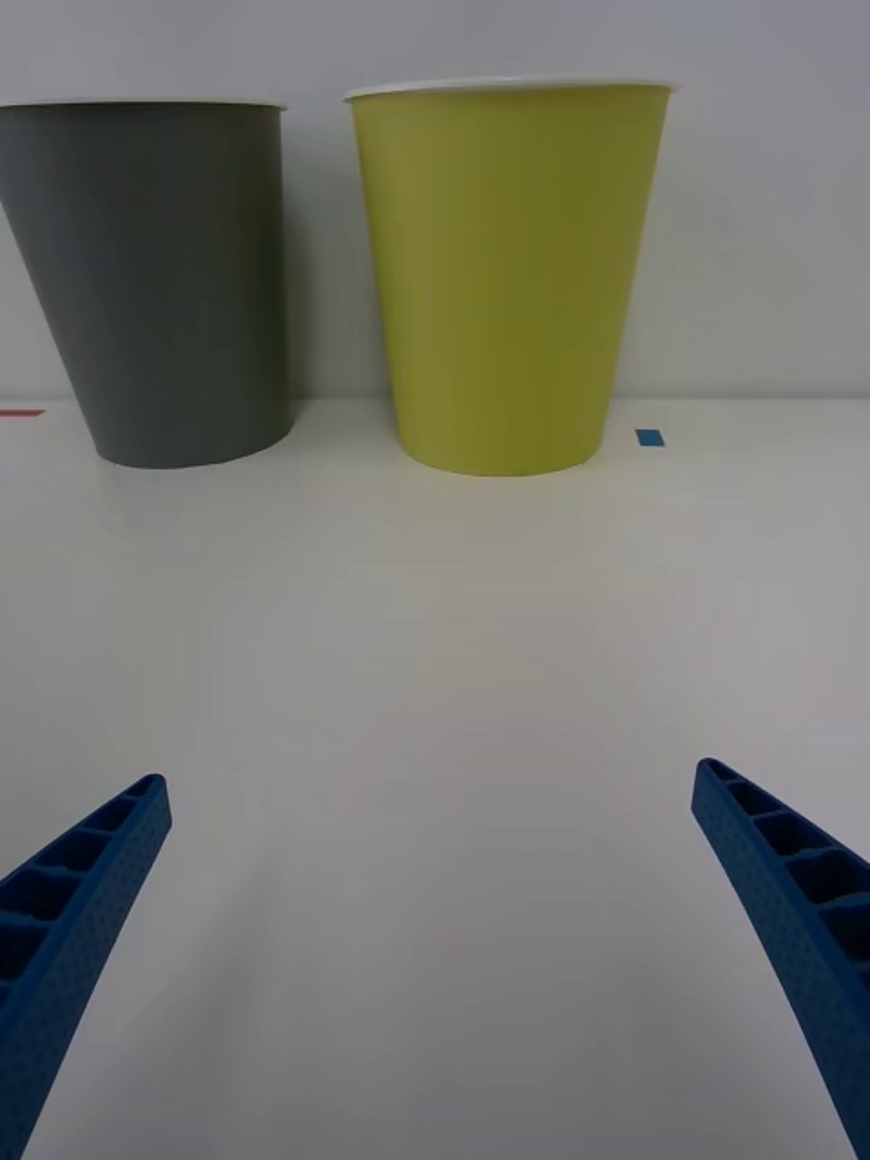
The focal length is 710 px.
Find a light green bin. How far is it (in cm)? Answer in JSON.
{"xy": [508, 272], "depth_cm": 41.7}
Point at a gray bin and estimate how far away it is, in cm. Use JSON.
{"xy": [173, 272], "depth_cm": 45.1}
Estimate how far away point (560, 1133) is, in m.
0.17
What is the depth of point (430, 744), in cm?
27.8
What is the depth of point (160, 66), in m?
0.53
